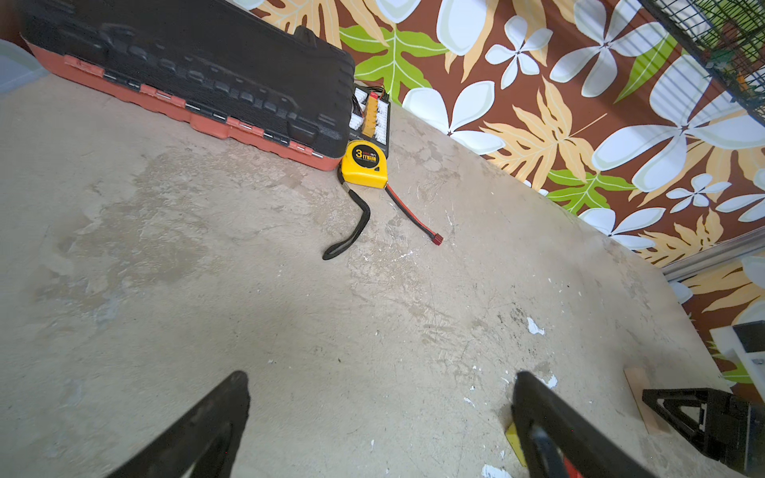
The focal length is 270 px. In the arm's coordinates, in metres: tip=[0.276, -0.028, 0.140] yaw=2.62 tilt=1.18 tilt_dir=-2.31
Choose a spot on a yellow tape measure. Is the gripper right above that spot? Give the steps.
Yellow tape measure: pixel (362, 166)
Where the gripper would land: (292, 426)
Error right in the image ≈ 0.030 m
Error up in the image ≈ 0.243 m
Image right, in the arm's axes = (cos(yaw), sin(yaw)) = (cos(2.62), sin(2.62)) = (-0.867, 0.498)
Image up, in the arm's axes = (-sin(yaw), cos(yaw)) = (-0.498, -0.867)
Move = error right × image right + error up × image up = 0.030 × (-0.867, 0.498) + 0.243 × (-0.498, -0.867) = (-0.147, -0.196) m
Goal = tip + move = (0.276, -0.028) + (-0.147, -0.196) = (0.129, -0.224) m
Length of the move = √((-0.147)² + (-0.196)²) = 0.245 m
Lined up (within 0.02 m)? 0.245 ≥ 0.02, so no
